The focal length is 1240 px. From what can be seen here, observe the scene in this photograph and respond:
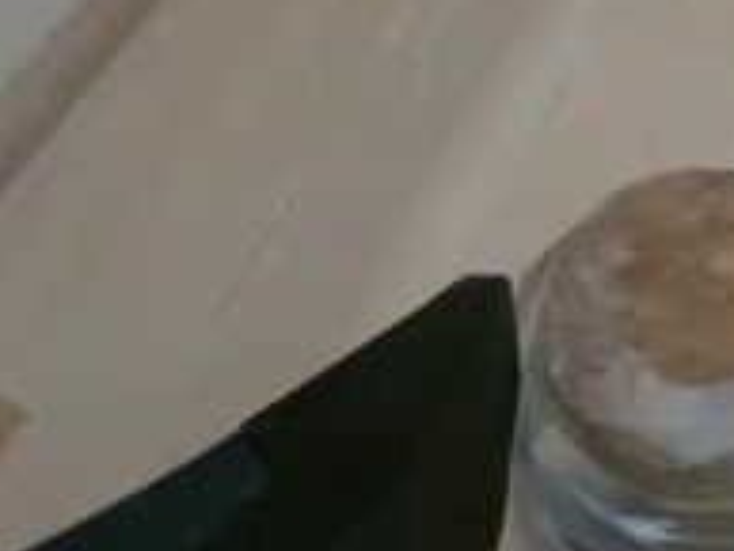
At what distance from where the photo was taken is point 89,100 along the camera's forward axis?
0.212m

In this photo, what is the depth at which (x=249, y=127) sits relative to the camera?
0.202 metres

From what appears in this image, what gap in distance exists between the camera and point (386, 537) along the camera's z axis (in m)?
0.074

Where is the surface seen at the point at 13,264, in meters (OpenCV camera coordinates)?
(-0.051, -0.002, 0.196)

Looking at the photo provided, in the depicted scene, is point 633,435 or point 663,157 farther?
point 663,157

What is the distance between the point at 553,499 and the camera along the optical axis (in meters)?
0.115

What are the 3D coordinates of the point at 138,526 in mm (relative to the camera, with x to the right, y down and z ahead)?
(-11, 13, 69)

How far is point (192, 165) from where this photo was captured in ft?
0.658

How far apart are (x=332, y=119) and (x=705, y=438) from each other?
0.107 metres

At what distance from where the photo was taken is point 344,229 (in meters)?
0.188

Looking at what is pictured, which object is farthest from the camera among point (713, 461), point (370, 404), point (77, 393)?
point (77, 393)

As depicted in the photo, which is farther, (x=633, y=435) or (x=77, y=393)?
(x=77, y=393)

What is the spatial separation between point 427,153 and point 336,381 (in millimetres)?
110

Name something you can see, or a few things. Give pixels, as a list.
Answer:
- tiny clear jar (716, 427)

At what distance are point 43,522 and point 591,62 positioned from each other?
10.4 cm

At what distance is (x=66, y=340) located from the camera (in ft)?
0.612

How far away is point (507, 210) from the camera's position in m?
0.184

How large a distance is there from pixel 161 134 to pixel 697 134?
0.085 metres
